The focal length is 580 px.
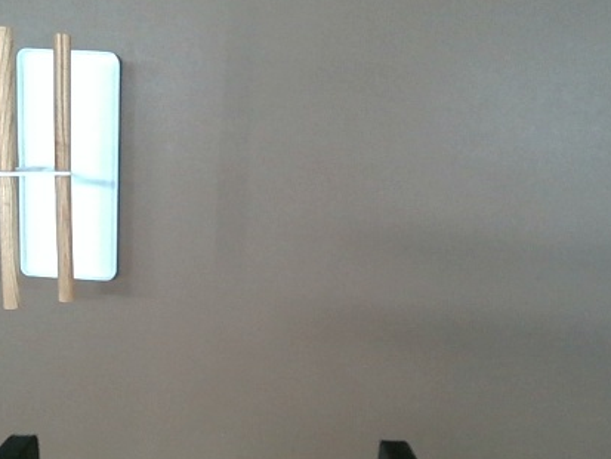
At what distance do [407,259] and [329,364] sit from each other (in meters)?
0.145

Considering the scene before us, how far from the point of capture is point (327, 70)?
0.599 meters

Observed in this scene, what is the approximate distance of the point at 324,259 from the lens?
0.624m

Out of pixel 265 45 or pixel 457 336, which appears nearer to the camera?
pixel 265 45

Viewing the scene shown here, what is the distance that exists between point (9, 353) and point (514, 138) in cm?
59.6

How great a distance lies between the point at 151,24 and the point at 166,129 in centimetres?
10.5

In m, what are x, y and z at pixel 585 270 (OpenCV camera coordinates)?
(0.300, 0.045, 0.648)

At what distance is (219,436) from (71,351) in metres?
0.194

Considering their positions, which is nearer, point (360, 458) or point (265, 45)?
point (265, 45)

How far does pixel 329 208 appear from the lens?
617 millimetres

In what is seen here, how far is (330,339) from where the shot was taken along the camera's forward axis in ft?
2.090

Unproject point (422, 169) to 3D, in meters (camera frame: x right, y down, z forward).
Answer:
(0.121, -0.062, 0.620)

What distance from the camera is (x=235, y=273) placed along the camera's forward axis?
2.031 ft

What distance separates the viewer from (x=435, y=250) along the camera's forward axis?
63.3 centimetres

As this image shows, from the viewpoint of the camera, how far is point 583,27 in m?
0.613

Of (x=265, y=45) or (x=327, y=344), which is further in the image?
(x=327, y=344)

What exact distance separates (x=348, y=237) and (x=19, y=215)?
1.157ft

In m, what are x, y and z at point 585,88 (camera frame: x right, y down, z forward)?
(0.284, -0.144, 0.622)

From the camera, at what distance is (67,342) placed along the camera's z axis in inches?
24.17

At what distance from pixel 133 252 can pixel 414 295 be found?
309mm

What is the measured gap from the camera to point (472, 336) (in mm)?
649
